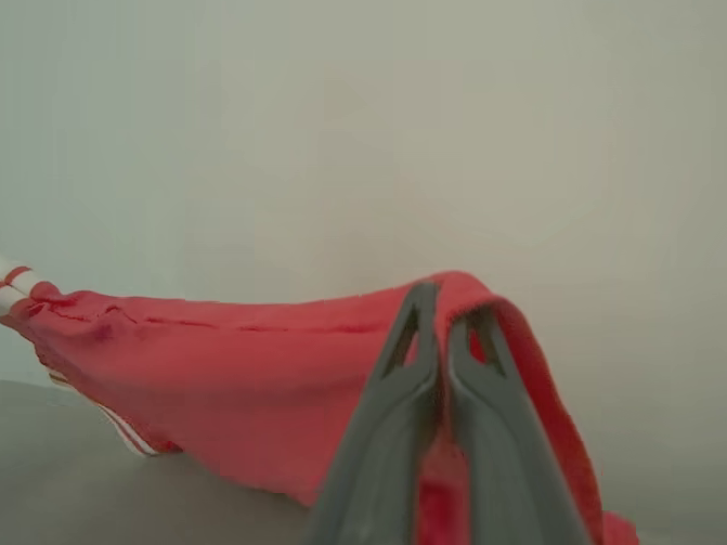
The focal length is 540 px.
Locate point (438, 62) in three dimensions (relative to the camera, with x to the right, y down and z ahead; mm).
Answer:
(55, -155, 392)

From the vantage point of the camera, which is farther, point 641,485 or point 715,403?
point 641,485

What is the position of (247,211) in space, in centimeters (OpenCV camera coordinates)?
(-11.1, -5.9, 55.3)

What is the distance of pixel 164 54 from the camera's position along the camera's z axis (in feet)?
1.751

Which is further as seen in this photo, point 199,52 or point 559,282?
point 199,52

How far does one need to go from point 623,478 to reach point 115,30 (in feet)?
2.056

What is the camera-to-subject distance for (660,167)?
33.1cm

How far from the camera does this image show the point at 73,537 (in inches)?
15.36

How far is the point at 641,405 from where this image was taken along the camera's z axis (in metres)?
0.398

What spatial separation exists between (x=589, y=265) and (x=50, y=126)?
0.607 metres

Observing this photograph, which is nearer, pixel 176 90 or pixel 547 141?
pixel 547 141

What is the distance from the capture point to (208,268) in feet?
2.018

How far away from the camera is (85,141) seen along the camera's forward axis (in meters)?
0.641

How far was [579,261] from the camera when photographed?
385mm

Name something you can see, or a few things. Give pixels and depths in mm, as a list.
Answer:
- garment [235, 372]: 199 mm

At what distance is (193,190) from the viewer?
583mm

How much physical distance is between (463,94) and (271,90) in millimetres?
179

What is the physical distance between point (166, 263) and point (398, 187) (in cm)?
32.4
